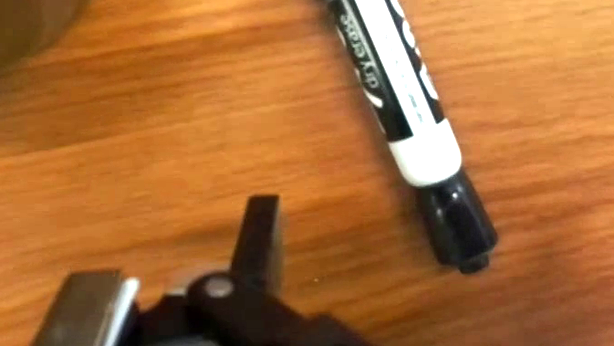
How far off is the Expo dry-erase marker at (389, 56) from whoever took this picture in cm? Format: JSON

{"result_cm": 17.0}

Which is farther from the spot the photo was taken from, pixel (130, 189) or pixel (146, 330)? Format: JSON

{"result": "pixel (130, 189)"}

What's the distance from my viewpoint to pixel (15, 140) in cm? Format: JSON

{"result_cm": 20.2}

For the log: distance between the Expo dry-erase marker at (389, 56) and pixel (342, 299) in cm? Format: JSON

{"result_cm": 7.8}

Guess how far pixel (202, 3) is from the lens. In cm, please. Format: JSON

{"result_cm": 19.0}

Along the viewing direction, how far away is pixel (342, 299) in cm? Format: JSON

{"result_cm": 20.5}

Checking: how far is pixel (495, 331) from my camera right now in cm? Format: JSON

{"result_cm": 20.3}

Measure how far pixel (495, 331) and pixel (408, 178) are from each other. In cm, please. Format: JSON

{"result_cm": 5.9}

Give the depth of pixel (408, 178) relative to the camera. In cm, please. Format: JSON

{"result_cm": 18.4}

